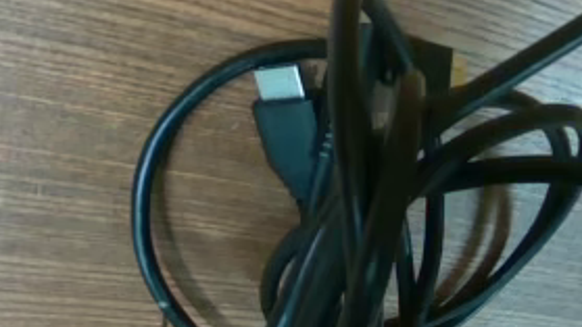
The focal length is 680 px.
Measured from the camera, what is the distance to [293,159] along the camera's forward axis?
20.4 centimetres

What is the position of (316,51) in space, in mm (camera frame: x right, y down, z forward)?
(7, -32, 196)

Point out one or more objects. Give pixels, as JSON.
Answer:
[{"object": "cables", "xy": [357, 151]}]

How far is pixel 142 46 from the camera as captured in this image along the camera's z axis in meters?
0.187

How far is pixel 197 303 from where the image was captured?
22.1 centimetres

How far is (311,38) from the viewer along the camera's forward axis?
19.7 cm

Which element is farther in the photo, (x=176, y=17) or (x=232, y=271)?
(x=232, y=271)

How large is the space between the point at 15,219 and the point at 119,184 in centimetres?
3.1

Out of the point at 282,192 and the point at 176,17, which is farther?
the point at 282,192

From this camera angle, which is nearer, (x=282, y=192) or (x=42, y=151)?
(x=42, y=151)

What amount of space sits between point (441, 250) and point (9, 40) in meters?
0.145

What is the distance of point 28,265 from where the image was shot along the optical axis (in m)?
0.202

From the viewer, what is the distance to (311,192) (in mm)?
207

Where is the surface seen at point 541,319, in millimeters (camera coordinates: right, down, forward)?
(99, 62, 261)

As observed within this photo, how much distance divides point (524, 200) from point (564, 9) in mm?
68

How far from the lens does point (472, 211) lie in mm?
234

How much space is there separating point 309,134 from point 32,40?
8.0 centimetres

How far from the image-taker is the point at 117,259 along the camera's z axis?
208 millimetres
